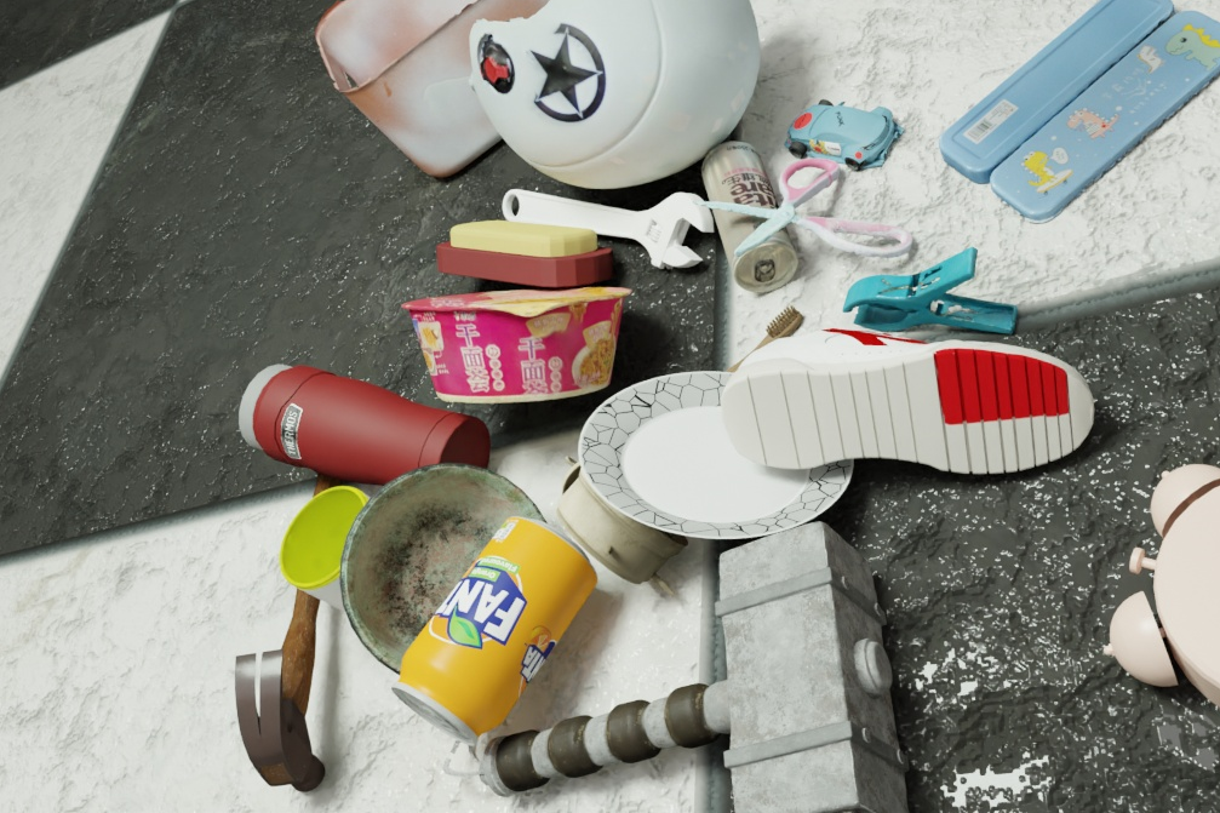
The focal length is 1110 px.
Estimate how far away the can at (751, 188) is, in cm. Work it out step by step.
Edges: (726, 142), (771, 291)
True size across the view ≈ 12.9 cm
Apparent size = √((771 - 726)² + (291 - 142)²) = 156 px
Depth = focal length × true size / apparent size = 1110 × 12.9 / 156 = 91.8 cm
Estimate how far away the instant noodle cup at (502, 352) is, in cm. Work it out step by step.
Edges: (402, 306), (626, 297)
True size across the view ≈ 17.8 cm
Apparent size = √((626 - 402)² + (306 - 297)²) = 224 px
Depth = focal length × true size / apparent size = 1110 × 17.8 / 224 = 88.2 cm
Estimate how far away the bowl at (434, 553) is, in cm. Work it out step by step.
Edges: (506, 478), (356, 635)
True size across the view ≈ 15.8 cm
Apparent size = √((506 - 356)² + (635 - 478)²) = 217 px
Depth = focal length × true size / apparent size = 1110 × 15.8 / 217 = 80.8 cm
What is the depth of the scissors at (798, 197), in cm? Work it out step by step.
Edges: (704, 204), (912, 241)
True size across the view ≈ 16.4 cm
Apparent size = √((912 - 704)² + (241 - 204)²) = 211 px
Depth = focal length × true size / apparent size = 1110 × 16.4 / 211 = 86.3 cm
